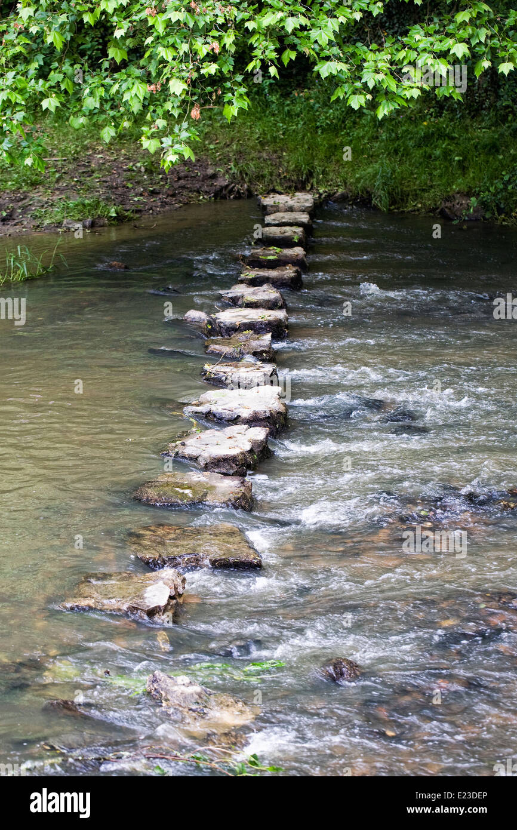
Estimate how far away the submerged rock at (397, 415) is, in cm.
595.7
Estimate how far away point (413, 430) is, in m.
5.711
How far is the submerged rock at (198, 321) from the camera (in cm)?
803.1
